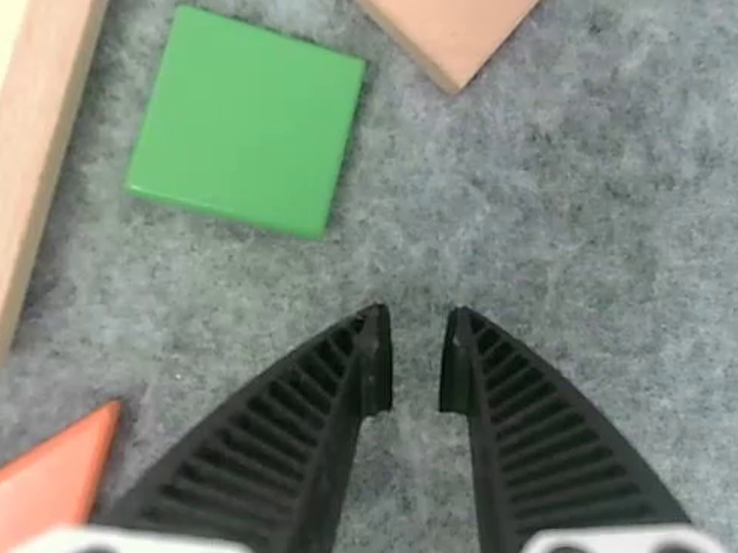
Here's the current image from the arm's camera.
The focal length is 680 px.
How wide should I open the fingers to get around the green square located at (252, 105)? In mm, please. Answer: 33 millimeters
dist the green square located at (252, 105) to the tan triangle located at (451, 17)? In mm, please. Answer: 42 millimeters
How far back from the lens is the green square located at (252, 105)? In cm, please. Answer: 12.1 centimeters
